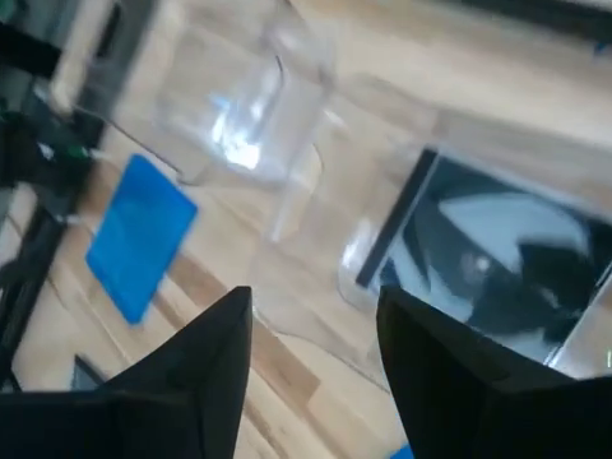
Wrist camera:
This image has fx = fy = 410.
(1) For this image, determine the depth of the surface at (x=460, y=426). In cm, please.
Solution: about 6.7 cm
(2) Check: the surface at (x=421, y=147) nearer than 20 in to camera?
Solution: yes
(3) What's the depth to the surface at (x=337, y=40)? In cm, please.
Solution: about 38.1 cm
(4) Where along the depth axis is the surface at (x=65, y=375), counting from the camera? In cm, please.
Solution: about 57.3 cm
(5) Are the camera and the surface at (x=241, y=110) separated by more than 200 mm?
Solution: yes
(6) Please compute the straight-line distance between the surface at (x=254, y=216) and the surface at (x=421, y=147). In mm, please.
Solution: about 172 mm
